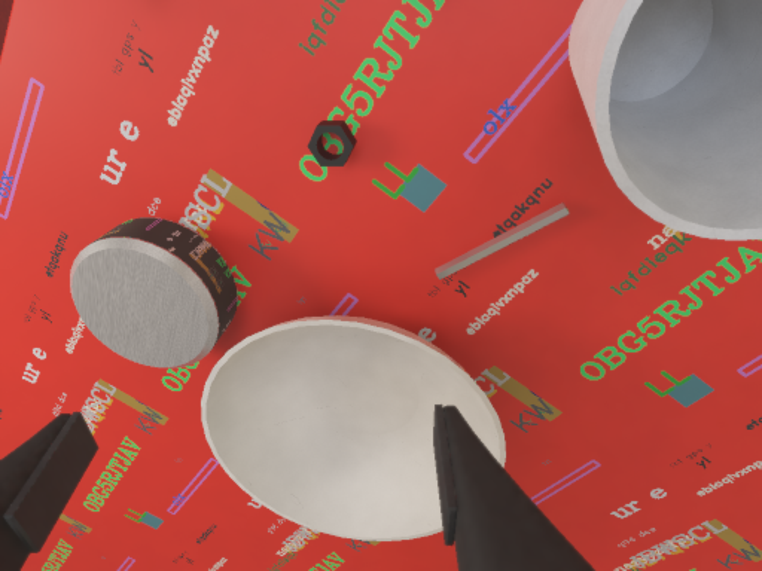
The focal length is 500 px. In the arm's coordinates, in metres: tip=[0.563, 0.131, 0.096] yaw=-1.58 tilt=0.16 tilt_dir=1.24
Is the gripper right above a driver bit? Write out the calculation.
Driver bit: at (502, 241)
Spot straight below the gripper: (381, 174)
Error right in the image ~ 0.061 m
Error up in the image ~ -0.031 m
Image right, in the arm's axes = (cos(yaw), sin(yaw)) = (cos(-1.58), sin(-1.58)) = (-0.009, -1.000)
Image up, in the arm's axes = (-sin(yaw), cos(yaw)) = (1.000, -0.009)
Move = error right * image right + error up * image up = 0.061 * (-0.009, -1.000) + (-0.031) * (1.000, -0.009) = (-0.032, -0.061) m
Goal = tip + move = (0.563, 0.131) + (-0.032, -0.061) = (0.531, 0.070) m
Distance to move = sqrt((-0.032)**2 + (-0.061)**2) = 0.069 m
Lined up (within 0.02 m)? 0.069 >= 0.02, so no
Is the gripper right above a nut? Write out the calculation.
Nut: at (320, 149)
Spot straight below the gripper: (381, 174)
Error right in the image ~ -0.028 m
Error up in the image ~ 0.013 m
Image right, in the arm's axes = (cos(yaw), sin(yaw)) = (cos(-1.58), sin(-1.58)) = (-0.009, -1.000)
Image up, in the arm's axes = (-sin(yaw), cos(yaw)) = (1.000, -0.009)
Move = error right * image right + error up * image up = -0.028 * (-0.009, -1.000) + 0.013 * (1.000, -0.009) = (0.013, 0.028) m
Goal = tip + move = (0.563, 0.131) + (0.013, 0.028) = (0.576, 0.159) m
Distance to move = sqrt(0.013**2 + 0.028**2) = 0.031 m
Lined up (within 0.02 m)? 0.031 >= 0.02, so no
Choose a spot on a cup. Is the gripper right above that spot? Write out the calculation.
Cup: at (677, 107)
Spot straight below the gripper: (381, 174)
Error right in the image ~ 0.120 m
Error up in the image ~ 0.036 m
Image right, in the arm's axes = (cos(yaw), sin(yaw)) = (cos(-1.58), sin(-1.58)) = (-0.009, -1.000)
Image up, in the arm's axes = (-sin(yaw), cos(yaw)) = (1.000, -0.009)
Move = error right * image right + error up * image up = 0.120 * (-0.009, -1.000) + 0.036 * (1.000, -0.009) = (0.035, -0.120) m
Goal = tip + move = (0.563, 0.131) + (0.035, -0.120) = (0.598, 0.011) m
Distance to move = sqrt(0.035**2 + (-0.120)**2) = 0.125 m
Lined up (within 0.02 m)? 0.125 >= 0.02, so no
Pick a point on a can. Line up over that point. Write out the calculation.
Can: at (154, 292)
Spot straight below the gripper: (381, 174)
Error right in the image ~ -0.116 m
Error up in the image ~ -0.055 m
Image right, in the arm's axes = (cos(yaw), sin(yaw)) = (cos(-1.58), sin(-1.58)) = (-0.009, -1.000)
Image up, in the arm's axes = (-sin(yaw), cos(yaw)) = (1.000, -0.009)
Move = error right * image right + error up * image up = -0.116 * (-0.009, -1.000) + (-0.055) * (1.000, -0.009) = (-0.054, 0.116) m
Goal = tip + move = (0.563, 0.131) + (-0.054, 0.116) = (0.509, 0.247) m
Distance to move = sqrt((-0.054)**2 + 0.116**2) = 0.128 m
Lined up before the move (within 0.02 m)? 0.128 >= 0.02, so no
